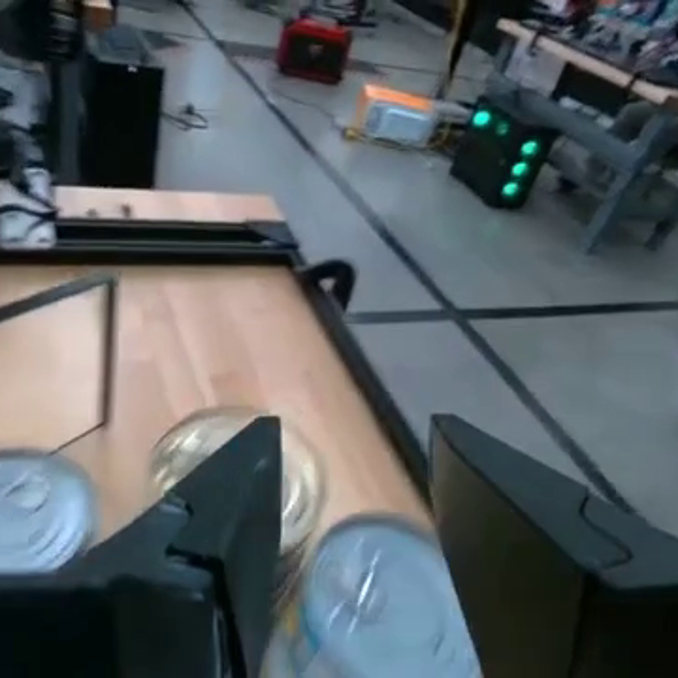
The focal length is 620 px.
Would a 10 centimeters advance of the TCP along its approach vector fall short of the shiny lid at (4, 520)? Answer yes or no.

Yes.

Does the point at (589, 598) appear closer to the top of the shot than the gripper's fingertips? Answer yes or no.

No.

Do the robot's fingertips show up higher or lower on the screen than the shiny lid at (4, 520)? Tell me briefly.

The robot's fingertips are higher in the picture.

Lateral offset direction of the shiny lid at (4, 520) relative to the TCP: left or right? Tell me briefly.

Left, as far as I can tell.

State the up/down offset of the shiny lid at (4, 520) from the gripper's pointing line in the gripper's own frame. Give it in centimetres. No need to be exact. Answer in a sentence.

Moving 14 centimeters down aligns it.

